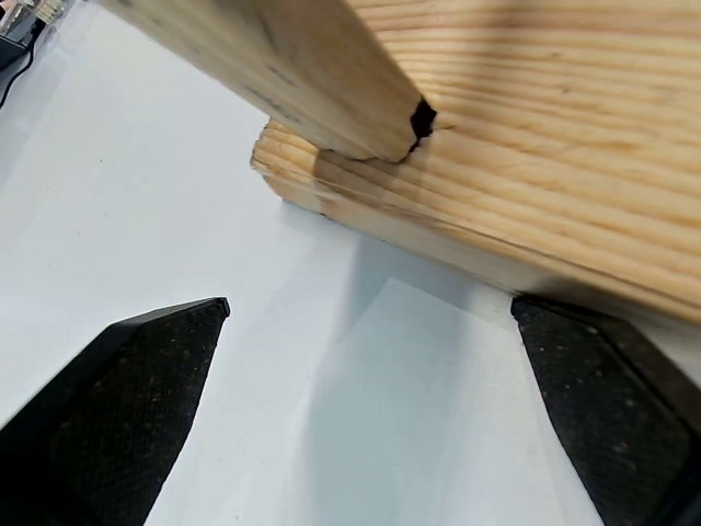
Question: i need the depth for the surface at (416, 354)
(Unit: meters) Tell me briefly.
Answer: 0.103 m from the camera.

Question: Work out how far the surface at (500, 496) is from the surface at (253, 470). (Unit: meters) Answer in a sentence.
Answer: I'd say 0.078 m.

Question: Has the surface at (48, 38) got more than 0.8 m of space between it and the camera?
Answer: No.

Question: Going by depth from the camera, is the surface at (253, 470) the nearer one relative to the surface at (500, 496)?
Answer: No.

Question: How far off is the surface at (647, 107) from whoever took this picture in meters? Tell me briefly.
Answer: Roughly 0.069 m.

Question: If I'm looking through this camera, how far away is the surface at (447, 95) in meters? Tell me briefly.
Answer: 0.089 m or so.

